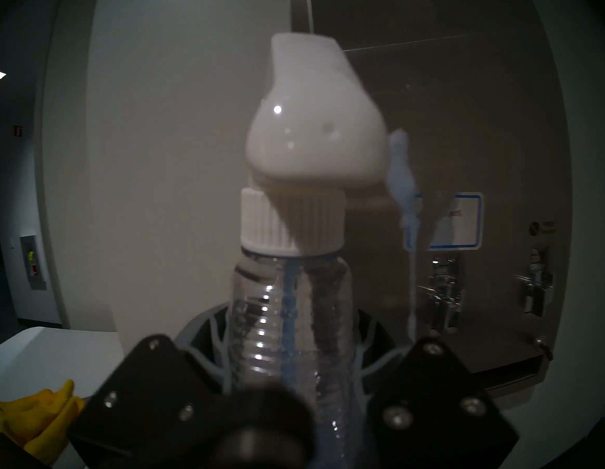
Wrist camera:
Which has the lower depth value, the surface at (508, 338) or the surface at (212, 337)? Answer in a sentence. Pretty sure it's the surface at (212, 337).
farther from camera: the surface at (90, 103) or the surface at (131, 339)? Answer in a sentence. It's the surface at (131, 339).
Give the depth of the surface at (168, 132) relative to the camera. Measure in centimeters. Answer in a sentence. The camera is 28.5 centimeters from the surface at (168, 132).
